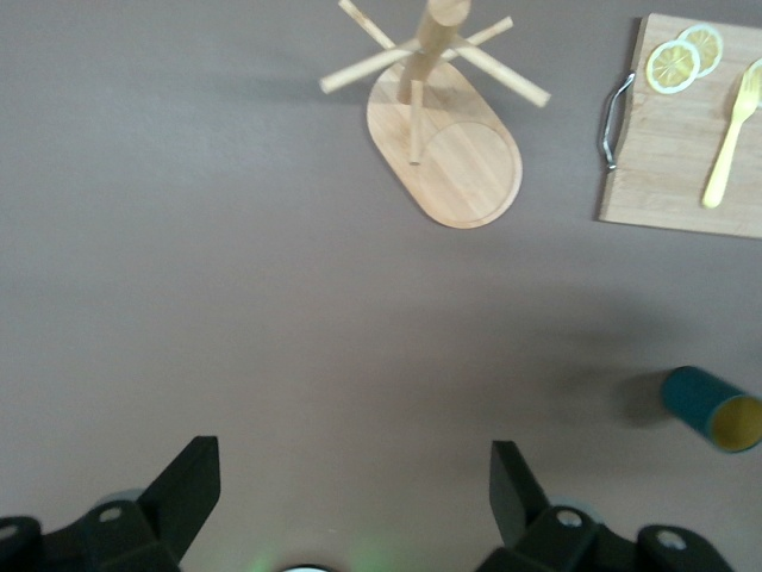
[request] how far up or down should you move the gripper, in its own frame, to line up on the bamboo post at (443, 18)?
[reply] Up 21.5 cm
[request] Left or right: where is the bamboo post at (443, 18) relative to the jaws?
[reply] Right
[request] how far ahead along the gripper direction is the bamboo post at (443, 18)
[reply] 12.9 cm
